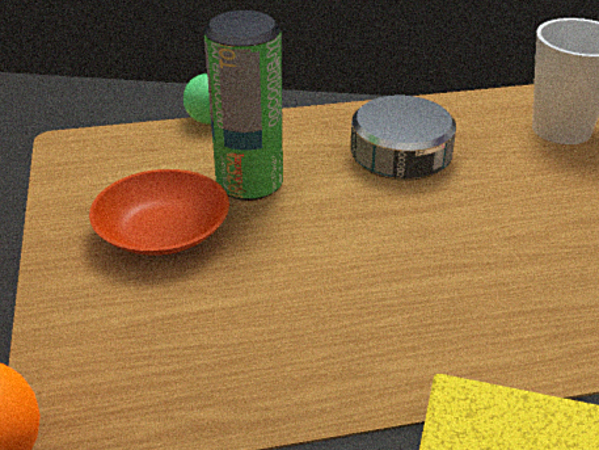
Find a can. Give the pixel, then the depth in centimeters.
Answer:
(403, 137), 62.9 centimeters

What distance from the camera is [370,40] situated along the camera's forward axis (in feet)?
3.369

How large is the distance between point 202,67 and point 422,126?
51.2 centimetres

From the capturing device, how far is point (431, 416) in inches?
16.26

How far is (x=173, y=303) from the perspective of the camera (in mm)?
529

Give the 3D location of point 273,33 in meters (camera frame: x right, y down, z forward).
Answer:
(-0.018, -0.130, 0.550)

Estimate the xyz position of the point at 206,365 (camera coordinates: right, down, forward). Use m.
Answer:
(-0.056, 0.085, 0.486)

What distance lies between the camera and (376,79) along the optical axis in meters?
1.059

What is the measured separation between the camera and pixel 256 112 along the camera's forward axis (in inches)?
22.49

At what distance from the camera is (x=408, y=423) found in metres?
0.450

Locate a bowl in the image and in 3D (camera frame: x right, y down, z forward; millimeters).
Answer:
[159, 211], at (-105, -10, 603)

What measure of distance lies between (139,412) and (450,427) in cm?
17.5

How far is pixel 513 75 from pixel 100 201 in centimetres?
63.6

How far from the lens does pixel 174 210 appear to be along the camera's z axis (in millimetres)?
604

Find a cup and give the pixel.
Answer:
[573, 76]

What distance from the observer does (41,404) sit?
18.19 inches
